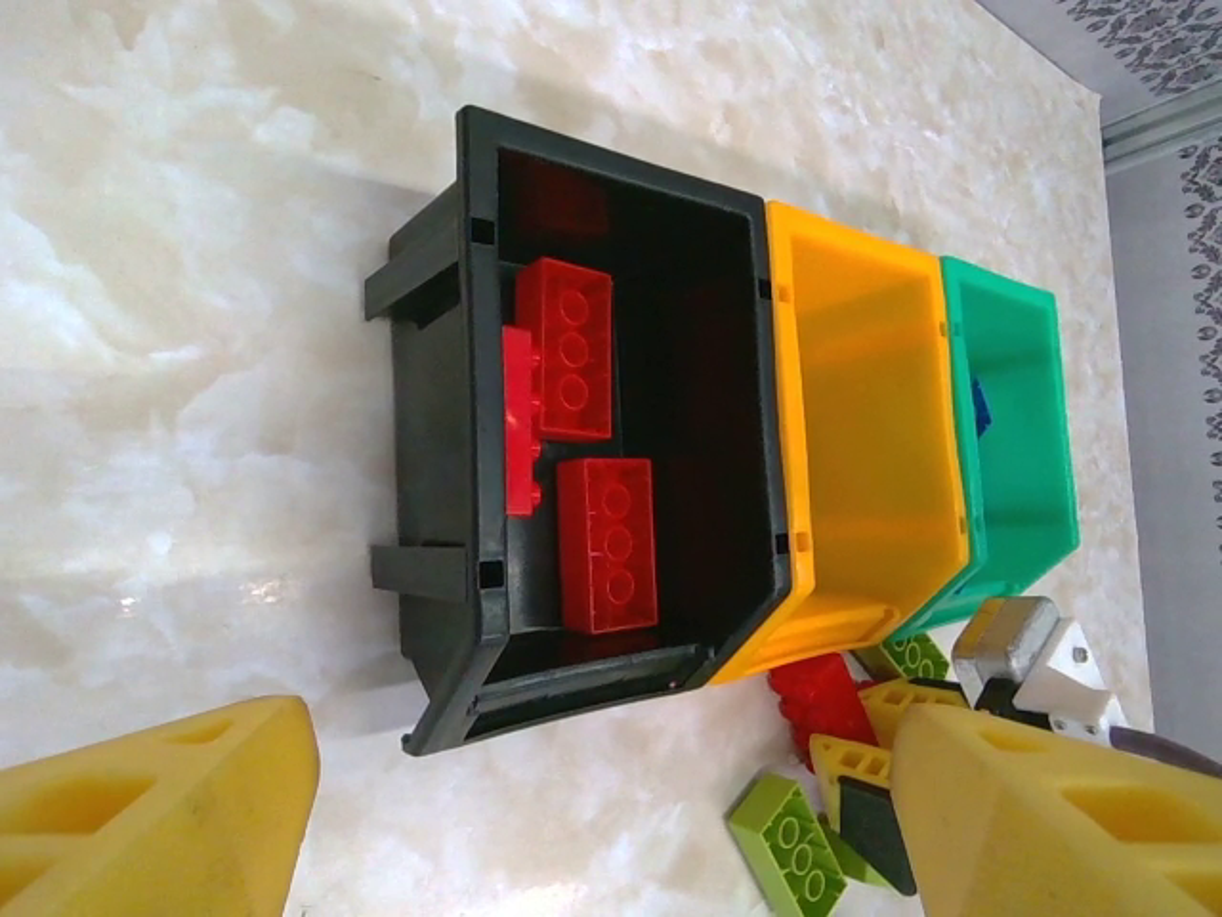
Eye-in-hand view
more remote of the orange-yellow bin and the black container: orange-yellow bin
the red lego near (x=608, y=581) aperture needed (millimeters): 36
the black container measured width (millimeters): 130
the red lego near (x=608, y=581) len (millimeters): 64
longest side of the black container (millimeters): 182
